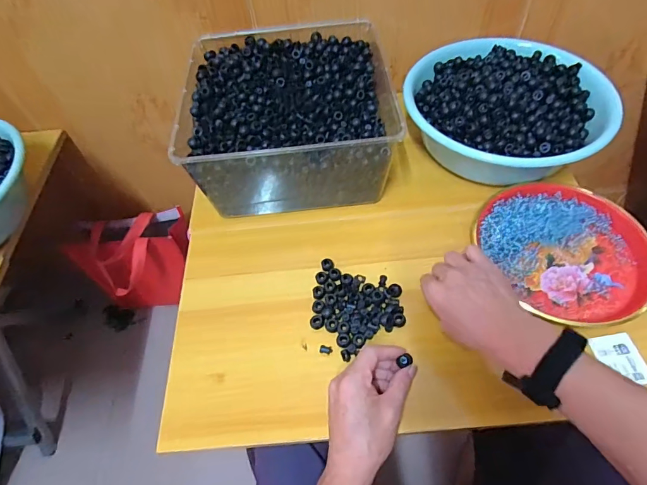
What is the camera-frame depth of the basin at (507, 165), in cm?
64.2
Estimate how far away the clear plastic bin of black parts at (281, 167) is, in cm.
63.6
